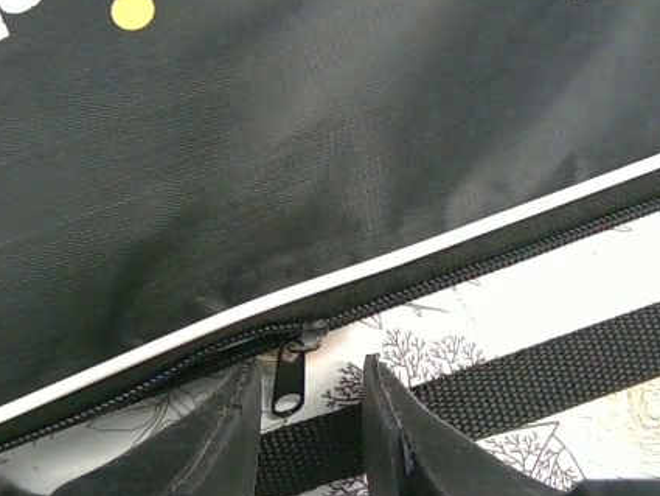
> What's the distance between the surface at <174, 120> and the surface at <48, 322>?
4.8 centimeters
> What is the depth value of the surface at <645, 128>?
14.4 centimeters
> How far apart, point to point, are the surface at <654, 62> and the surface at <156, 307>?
12.4 centimeters
